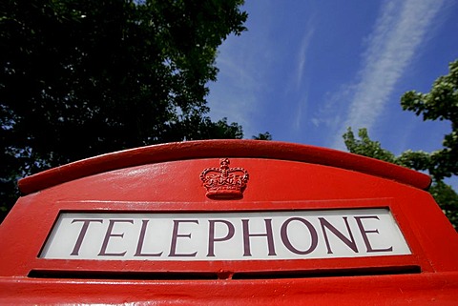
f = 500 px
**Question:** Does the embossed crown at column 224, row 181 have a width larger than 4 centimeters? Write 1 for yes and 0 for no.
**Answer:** 1

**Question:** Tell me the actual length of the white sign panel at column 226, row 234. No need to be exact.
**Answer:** ~61 centimeters

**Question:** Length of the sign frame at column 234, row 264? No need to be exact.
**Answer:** ~63 centimeters

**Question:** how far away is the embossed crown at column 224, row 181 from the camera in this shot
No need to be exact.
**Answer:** ~96 centimeters

